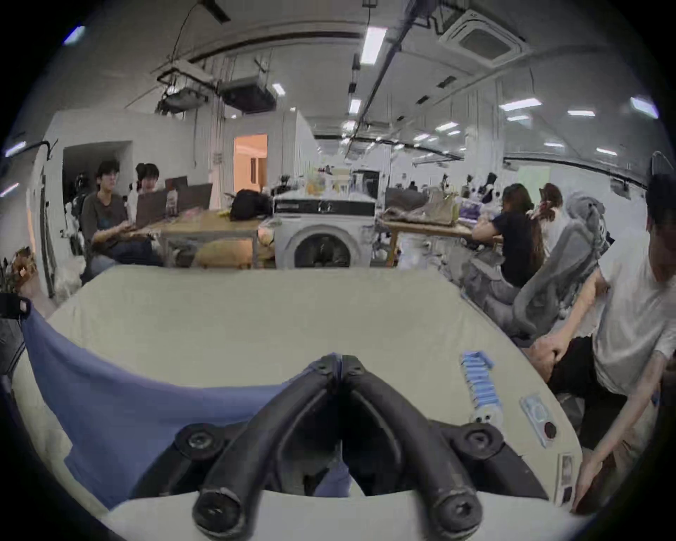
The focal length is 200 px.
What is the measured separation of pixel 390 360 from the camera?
0.435 meters

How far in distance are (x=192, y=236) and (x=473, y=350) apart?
52.10 inches

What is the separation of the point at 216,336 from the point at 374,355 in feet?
1.369

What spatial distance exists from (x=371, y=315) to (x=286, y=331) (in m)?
0.255

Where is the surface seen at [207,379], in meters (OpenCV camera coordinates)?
(-0.286, 0.237, 0.336)

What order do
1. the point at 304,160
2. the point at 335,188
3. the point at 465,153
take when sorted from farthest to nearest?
1. the point at 304,160
2. the point at 465,153
3. the point at 335,188

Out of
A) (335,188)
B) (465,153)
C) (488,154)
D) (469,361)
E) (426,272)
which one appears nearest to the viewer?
(469,361)

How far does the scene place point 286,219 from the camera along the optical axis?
1.084m

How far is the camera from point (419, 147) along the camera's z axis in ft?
21.653

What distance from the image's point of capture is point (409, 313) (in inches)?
23.93

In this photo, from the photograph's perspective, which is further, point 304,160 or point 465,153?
point 304,160

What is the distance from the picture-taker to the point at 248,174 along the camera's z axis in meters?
5.332

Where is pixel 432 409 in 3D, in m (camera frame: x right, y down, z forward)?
(0.189, 0.278, 0.310)

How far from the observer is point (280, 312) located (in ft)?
1.928

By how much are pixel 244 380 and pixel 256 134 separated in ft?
20.898

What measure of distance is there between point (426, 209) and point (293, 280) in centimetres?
95.0

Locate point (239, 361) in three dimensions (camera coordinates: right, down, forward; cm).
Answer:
(-22.8, 21.0, 40.0)

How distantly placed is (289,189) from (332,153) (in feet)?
18.174

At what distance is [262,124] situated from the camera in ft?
14.799

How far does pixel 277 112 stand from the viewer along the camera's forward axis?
4.427m

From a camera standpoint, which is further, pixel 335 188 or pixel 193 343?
pixel 335 188

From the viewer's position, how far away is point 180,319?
492 mm

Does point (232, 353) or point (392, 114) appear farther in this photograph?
point (392, 114)
